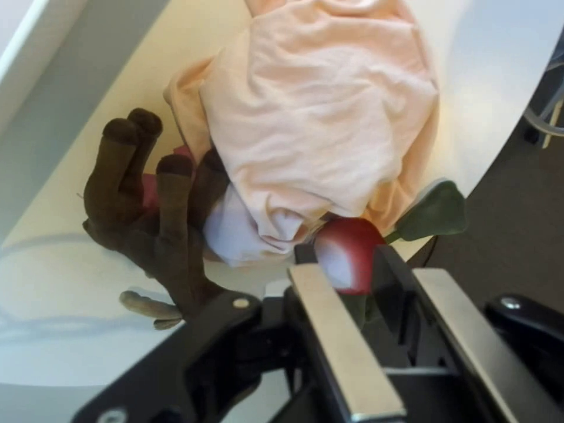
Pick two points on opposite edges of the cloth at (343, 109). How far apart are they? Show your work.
Physical span ≈ 21.5 cm
Endpoints: (188, 146), (438, 88)
Span in pixels = √((438 - 188)² + (146 - 88)²) = 257 px
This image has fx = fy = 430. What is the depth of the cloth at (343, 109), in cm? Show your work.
Depth = focal length · physical span / span in pixels = 430 · 21.5 / 257 = 36.0 cm
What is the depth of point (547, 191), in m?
1.653
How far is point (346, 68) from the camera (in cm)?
32.8
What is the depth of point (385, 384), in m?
0.079
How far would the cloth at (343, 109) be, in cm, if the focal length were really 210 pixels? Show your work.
Depth = focal length · physical span / span in pixels = 210 · 21.5 / 257 = 17.6 cm
